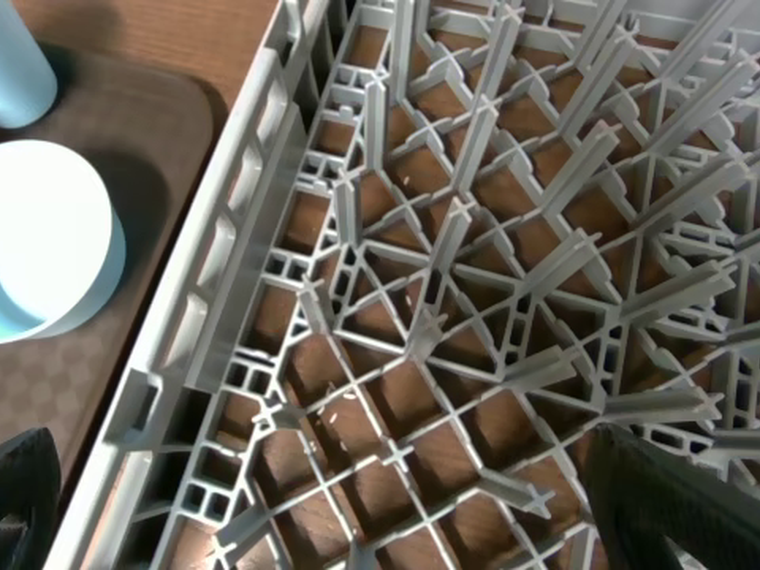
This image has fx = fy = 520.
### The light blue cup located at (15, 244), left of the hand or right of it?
Left.

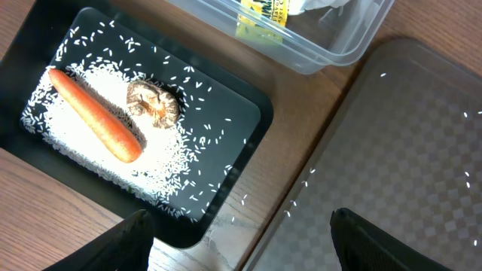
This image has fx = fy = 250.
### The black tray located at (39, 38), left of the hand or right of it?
Left.

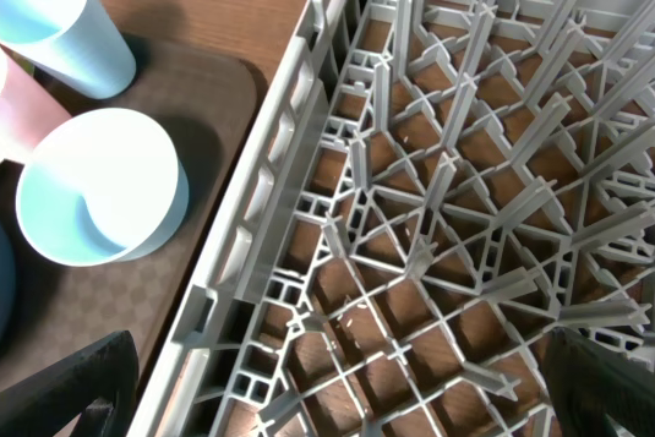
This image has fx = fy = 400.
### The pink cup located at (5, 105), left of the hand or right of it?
Left.

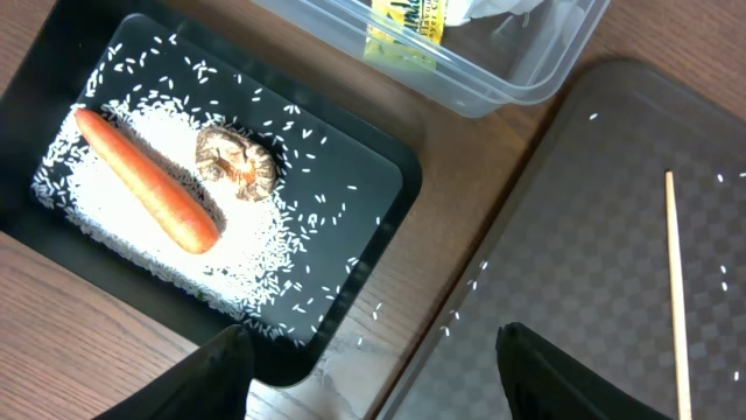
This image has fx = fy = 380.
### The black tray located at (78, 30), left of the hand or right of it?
Left.

